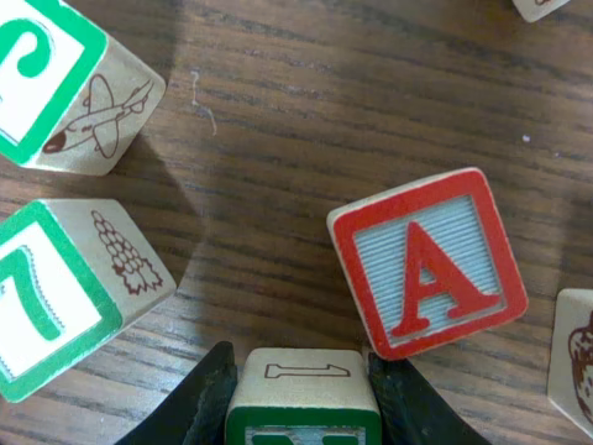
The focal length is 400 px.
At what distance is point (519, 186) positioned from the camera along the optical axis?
100 millimetres

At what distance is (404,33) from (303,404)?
0.09 metres

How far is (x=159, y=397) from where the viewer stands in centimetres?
10.7

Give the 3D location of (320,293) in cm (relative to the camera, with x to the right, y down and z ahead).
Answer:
(0.6, 1.8, 10.4)

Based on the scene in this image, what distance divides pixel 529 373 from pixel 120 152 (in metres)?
0.12

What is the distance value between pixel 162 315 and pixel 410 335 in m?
0.07

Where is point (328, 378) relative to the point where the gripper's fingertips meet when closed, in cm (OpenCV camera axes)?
(0.7, -0.2, -1.4)

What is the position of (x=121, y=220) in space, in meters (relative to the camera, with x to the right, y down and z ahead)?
(-0.043, 0.000, 0.098)

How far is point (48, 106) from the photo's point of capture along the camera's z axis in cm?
7.4

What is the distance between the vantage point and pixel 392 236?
0.237 feet

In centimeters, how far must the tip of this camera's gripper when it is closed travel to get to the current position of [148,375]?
4.1

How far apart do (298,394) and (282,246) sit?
0.129 feet

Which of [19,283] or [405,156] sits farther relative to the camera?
[405,156]

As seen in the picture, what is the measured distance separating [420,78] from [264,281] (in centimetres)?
6.5

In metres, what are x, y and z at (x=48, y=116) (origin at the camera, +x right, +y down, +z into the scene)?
(-0.046, -0.020, 0.074)

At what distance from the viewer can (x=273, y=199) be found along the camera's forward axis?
0.10 meters

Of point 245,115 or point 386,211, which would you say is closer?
point 386,211

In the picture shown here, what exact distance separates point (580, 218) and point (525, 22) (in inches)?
1.99

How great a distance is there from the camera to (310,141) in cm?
10.2

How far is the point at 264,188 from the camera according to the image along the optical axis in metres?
0.10

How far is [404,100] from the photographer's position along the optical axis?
0.330ft

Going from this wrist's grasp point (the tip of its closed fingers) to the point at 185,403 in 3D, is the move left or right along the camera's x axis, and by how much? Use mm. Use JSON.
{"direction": "left", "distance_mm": 18}

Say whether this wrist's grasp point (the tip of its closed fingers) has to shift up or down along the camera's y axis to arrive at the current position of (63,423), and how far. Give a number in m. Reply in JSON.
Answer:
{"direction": "down", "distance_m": 0.021}

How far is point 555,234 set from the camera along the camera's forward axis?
100 millimetres

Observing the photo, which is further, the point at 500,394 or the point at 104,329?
the point at 500,394
